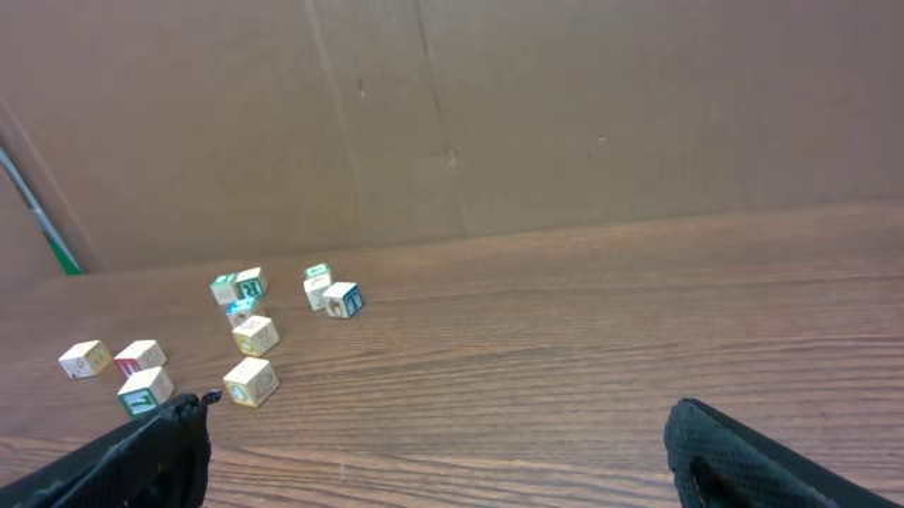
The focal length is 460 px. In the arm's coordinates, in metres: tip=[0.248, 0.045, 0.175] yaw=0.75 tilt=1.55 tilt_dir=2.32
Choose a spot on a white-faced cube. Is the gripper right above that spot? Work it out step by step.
White-faced cube: at (343, 302)
Spot straight below the gripper: below the picture
Offset right in the picture ≈ -0.154 m
Offset up in the picture ≈ 0.362 m
Picture right, in the arm's axes = (cos(yaw), sin(yaw)) = (cos(0.75), sin(0.75)) = (0.732, 0.682)
Picture up, in the arm's axes = (-sin(yaw), cos(yaw)) = (-0.682, 0.732)
Move = offset right × picture right + offset up × picture up = -0.154 × (0.732, 0.682) + 0.362 × (-0.682, 0.732) = (-0.360, 0.160) m
Goal = tip + move = (0.248, 0.045) + (-0.360, 0.160) = (-0.112, 0.205) m
Length of the move = √((-0.360)² + 0.160²) = 0.394 m
Lined up (within 0.02 m)? 0.394 ≥ 0.02, so no
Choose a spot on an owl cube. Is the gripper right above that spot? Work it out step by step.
Owl cube: at (252, 381)
Spot straight below the gripper: below the picture
Offset right in the picture ≈ -0.211 m
Offset up in the picture ≈ 0.240 m
Picture right, in the arm's axes = (cos(yaw), sin(yaw)) = (cos(0.75), sin(0.75)) = (0.732, 0.682)
Picture up, in the arm's axes = (-sin(yaw), cos(yaw)) = (-0.682, 0.732)
Move = offset right × picture right + offset up × picture up = -0.211 × (0.732, 0.682) + 0.240 × (-0.682, 0.732) = (-0.318, 0.032) m
Goal = tip + move = (0.248, 0.045) + (-0.318, 0.032) = (-0.070, 0.077) m
Length of the move = √((-0.318)² + 0.032²) = 0.320 m
Lined up (within 0.02 m)? 0.320 ≥ 0.02, so no
